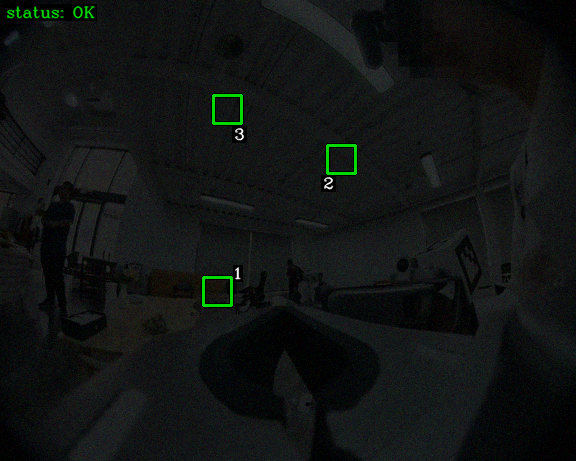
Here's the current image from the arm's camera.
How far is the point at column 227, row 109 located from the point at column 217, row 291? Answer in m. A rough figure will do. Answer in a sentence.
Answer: The segment joining the point at column 227, row 109 and the point at column 217, row 291 has a length of 4.3 m.
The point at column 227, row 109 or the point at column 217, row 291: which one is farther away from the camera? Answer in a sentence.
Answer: Comparing the point at column 217, row 291 and the point at column 227, row 109, the more distant object is the point at column 217, row 291.
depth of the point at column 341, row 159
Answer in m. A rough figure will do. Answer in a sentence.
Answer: The range from the camera to the point at column 341, row 159 is 2.3 m.
